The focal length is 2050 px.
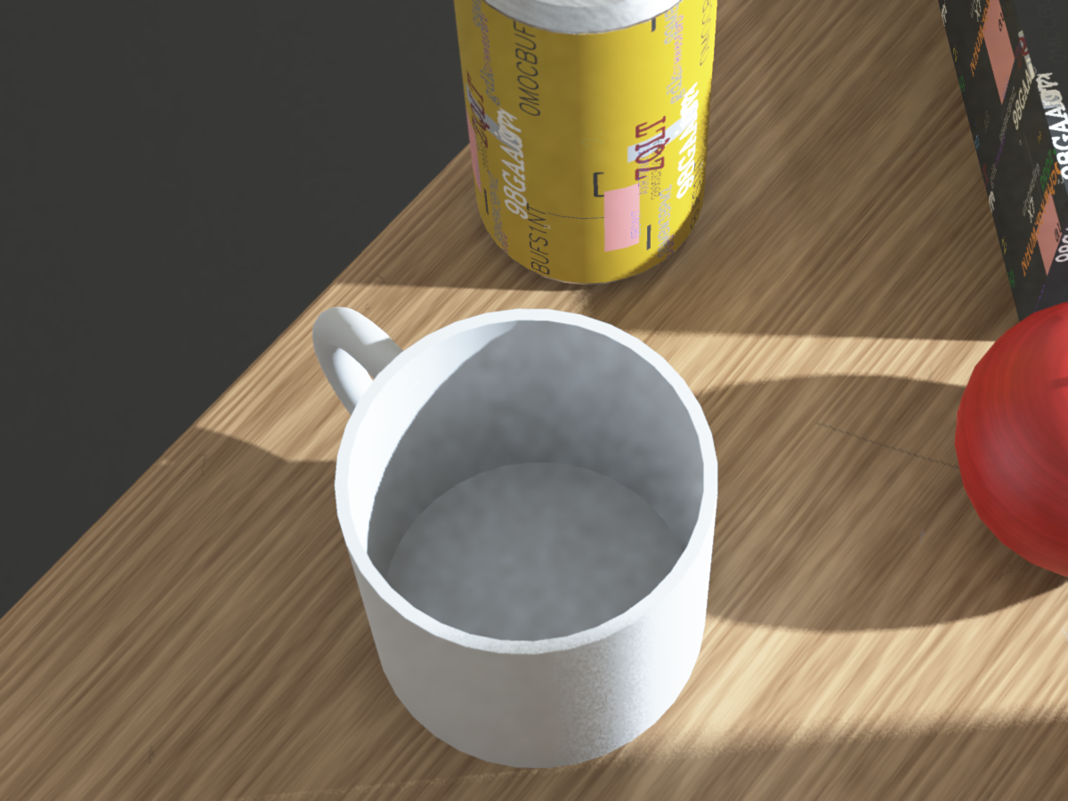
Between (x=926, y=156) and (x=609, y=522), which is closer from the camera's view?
(x=609, y=522)

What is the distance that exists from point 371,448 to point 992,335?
188 mm

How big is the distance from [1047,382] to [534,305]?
15.3cm

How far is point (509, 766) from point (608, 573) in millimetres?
57

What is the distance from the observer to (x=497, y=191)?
21.91 inches

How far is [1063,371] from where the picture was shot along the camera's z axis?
0.492 m

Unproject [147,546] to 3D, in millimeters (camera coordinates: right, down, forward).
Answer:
(-104, 39, 550)

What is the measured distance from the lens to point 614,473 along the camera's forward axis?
54.5cm

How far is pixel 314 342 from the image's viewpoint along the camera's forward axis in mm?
519

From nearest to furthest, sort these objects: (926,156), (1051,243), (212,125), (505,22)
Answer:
1. (505,22)
2. (1051,243)
3. (926,156)
4. (212,125)

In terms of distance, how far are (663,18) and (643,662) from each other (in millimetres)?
151

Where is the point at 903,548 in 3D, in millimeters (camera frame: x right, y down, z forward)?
(98, 39, 541)

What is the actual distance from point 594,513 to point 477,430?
4.1cm

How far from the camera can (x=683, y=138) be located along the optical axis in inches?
21.02

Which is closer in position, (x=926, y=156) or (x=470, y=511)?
(x=470, y=511)

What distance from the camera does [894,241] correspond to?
586 mm

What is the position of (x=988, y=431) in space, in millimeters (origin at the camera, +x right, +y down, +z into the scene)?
(111, 8, 502)

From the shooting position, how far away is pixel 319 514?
0.552m

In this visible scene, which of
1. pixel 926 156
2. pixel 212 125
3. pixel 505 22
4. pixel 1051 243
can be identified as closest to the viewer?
pixel 505 22

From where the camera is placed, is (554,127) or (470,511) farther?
(470,511)

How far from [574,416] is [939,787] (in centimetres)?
13.0

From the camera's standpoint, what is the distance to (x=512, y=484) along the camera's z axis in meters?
0.550

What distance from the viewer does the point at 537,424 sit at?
1.747 feet
